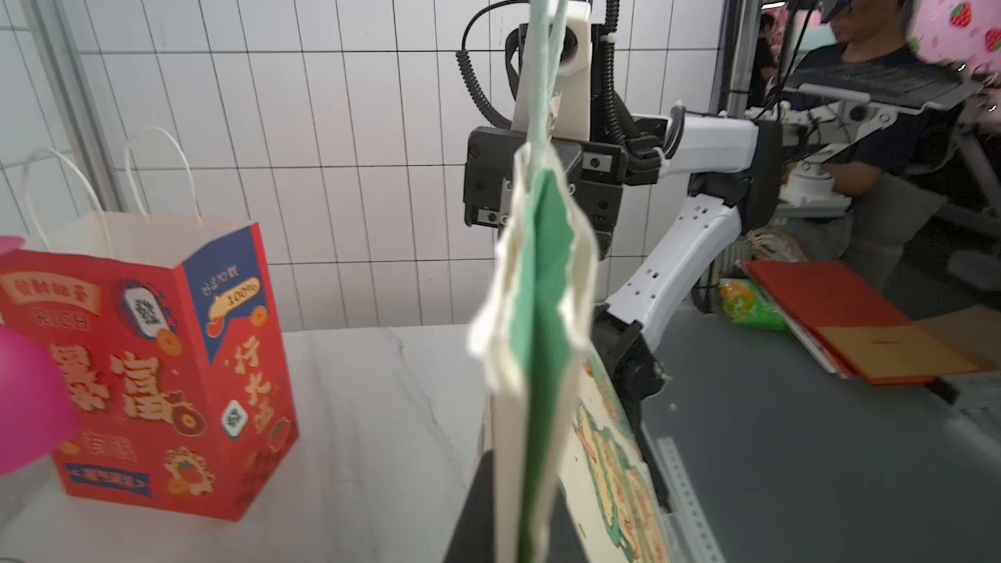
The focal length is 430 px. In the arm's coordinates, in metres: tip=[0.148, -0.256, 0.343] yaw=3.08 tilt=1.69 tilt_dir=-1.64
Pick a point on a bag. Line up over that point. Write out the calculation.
Bag: pixel (144, 297)
Spot straight below the gripper: (499, 466)
Offset right in the image ≈ -0.303 m
Offset up in the image ≈ 0.249 m
Image right, in the arm's axes = (cos(yaw), sin(yaw)) = (cos(3.08), sin(3.08)) = (-0.998, 0.062)
Image up, in the arm's axes = (-sin(yaw), cos(yaw)) = (-0.062, -0.998)
Move = offset right × image right + offset up × image up = -0.303 × (-0.998, 0.062) + 0.249 × (-0.062, -0.998) = (0.287, -0.267) m
New position = tip + move = (0.148, -0.256) + (0.287, -0.267) = (0.435, -0.523) m
Length of the move = √(0.287² + (-0.267)²) = 0.392 m
Lined up before the move (within 0.02 m)? 0.392 ≥ 0.02, so no
